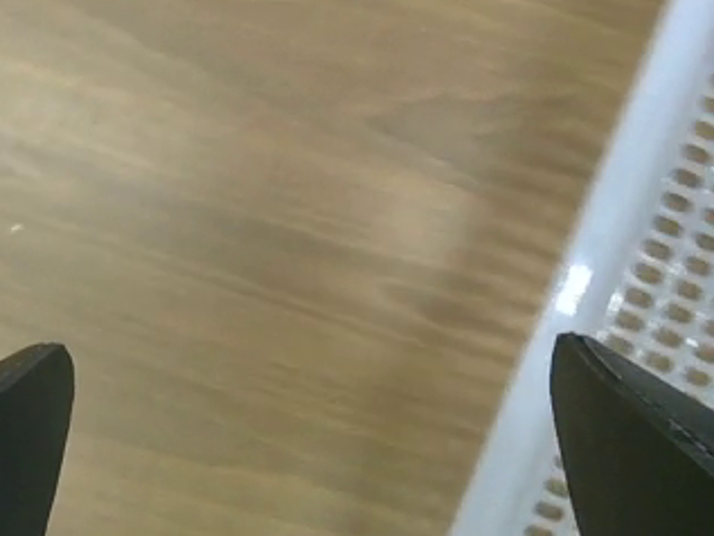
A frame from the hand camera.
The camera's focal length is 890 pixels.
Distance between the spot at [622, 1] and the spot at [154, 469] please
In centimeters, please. ~25cm
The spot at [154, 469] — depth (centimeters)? ~34cm
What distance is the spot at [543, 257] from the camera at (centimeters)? ~34cm
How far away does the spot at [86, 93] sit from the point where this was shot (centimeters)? ~33cm
